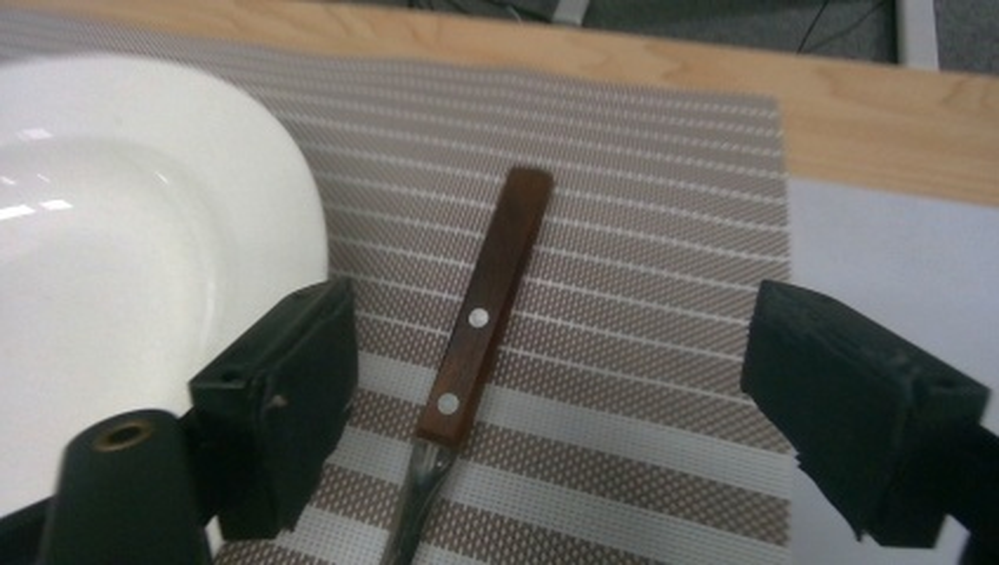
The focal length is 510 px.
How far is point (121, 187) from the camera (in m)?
0.17
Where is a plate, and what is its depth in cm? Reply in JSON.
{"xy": [163, 229], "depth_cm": 17.0}
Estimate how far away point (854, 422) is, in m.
0.07
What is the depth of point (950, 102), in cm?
22.3
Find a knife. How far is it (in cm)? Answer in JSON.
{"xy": [446, 420], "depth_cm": 14.1}
